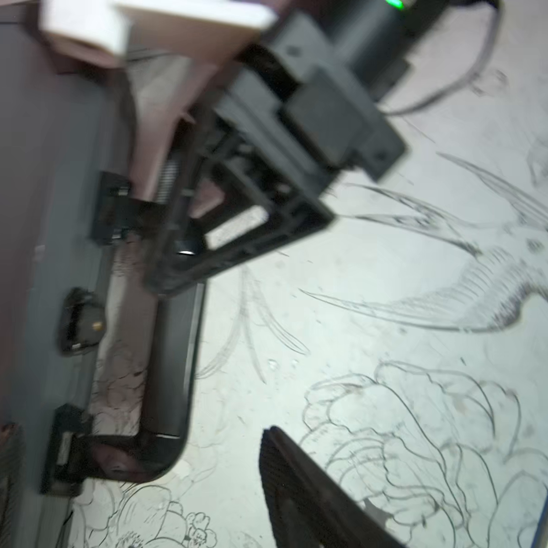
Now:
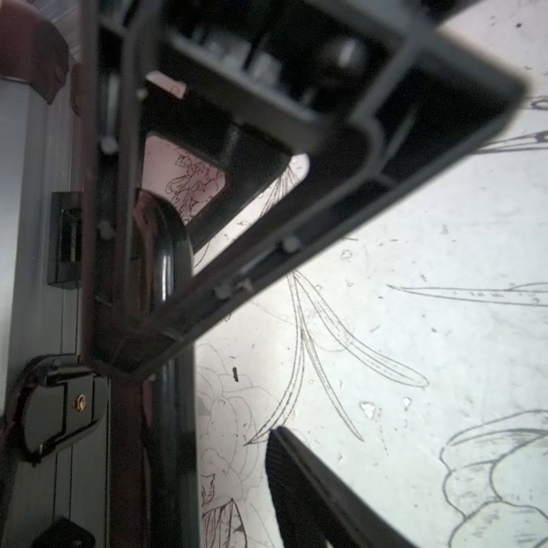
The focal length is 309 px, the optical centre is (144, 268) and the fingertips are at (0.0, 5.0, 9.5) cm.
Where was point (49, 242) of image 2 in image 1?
[93, 206]
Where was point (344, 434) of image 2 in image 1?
[254, 378]
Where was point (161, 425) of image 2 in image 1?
[165, 345]
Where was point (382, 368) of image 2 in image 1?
[285, 340]
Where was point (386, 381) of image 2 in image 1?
[285, 348]
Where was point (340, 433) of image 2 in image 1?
[252, 377]
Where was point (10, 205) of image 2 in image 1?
[79, 176]
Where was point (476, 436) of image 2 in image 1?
[326, 385]
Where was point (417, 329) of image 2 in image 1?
[310, 319]
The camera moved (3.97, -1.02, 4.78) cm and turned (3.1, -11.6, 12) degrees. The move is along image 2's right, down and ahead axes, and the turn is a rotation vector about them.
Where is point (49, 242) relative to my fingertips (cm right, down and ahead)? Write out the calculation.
Match in image 1: (93, 206)
Lens distortion: small
Without the rotation = (93, 206) rotated by (-3.1, 11.6, -12) degrees = (146, 229)
Parallax in x = 146 - 49 = 97 px
Pixels from centre = 146 - 144 = 2 px
Depth = (focal length * move right - pixels from centre * move ahead) / parallax = (309 * 3.97 - 2 * 4.78) / 97 = (1226.73 - 9.56) / 97 = 1217.17 / 97 = 12.5 cm
Right of the camera = (x - centre x) * depth / focal length = (49 - 144) * 12.5 / 309 = -3.8 cm
Down from the camera = (y - centre y) * depth / focal length = (242 - 268) * 12.5 / 309 = -1.1 cm
From the fingertips = (right, down, depth) - fingertips = (-3.8, -1.1, 12.5) - (0.0, 5.0, 9.5) = (-3.8, -6.1, 3.0) cm
Is that point where the fingertips would close? no
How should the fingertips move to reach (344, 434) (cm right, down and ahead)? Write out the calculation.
Match in image 1: (254, 378)
Lens distortion: small
Without the rotation = (254, 378) rotated by (-3.1, 11.6, -12) degrees = (360, 375)
Parallax in y = 375 - 434 = -59 px
Pixels from centre = 375 - 268 = 107 px
Depth = (focal length * move down - pixels from centre * move ahead) / parallax = (309 * (-1.02) - 107 * 4.78) / (-59) = (-315.18 - 511.46) / (-59) = -826.64 / (-59) = 14.0 cm
Right of the camera: about 9.1 cm
Down from the camera: about 7.1 cm
From the fingertips = (right, down, depth) - fingertips = (9.1, 7.1, 14.0) - (0.0, 5.0, 9.5) = (9.1, 2.1, 4.5) cm
Is that point where the fingertips would close? no
